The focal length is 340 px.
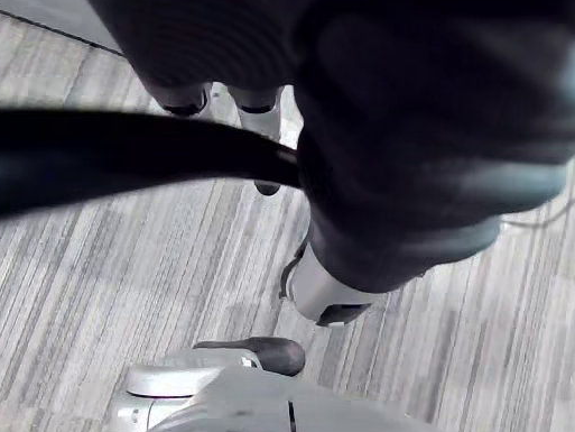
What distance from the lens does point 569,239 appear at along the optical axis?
0.750m

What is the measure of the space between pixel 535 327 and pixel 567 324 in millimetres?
88

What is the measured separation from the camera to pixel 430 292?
69.6cm

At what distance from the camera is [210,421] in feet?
0.515

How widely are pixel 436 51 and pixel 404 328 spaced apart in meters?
0.716

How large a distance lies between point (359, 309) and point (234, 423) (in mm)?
79

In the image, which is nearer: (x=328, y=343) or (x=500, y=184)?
(x=500, y=184)

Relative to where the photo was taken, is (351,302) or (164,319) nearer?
(351,302)

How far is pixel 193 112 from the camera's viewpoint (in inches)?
5.01

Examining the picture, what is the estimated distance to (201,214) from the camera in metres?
0.648

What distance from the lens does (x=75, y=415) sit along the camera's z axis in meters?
0.589

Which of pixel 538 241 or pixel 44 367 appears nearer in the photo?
pixel 44 367

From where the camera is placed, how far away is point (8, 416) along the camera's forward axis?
1.896ft

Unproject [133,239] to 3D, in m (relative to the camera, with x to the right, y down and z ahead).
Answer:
(-0.276, 0.044, 0.630)

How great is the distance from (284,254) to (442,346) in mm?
389

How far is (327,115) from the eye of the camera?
63 mm

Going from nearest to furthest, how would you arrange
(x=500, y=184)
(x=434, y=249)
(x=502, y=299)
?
(x=500, y=184) → (x=434, y=249) → (x=502, y=299)

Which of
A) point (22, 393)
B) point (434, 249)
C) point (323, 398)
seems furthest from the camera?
point (22, 393)

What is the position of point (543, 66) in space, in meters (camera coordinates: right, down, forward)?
(0.036, -0.021, 0.047)

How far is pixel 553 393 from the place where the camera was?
2.347 ft

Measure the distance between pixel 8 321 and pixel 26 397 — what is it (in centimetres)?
13.2

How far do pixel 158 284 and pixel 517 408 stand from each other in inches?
31.39

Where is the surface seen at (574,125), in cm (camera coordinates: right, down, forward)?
(4.8, -1.5, 5.5)
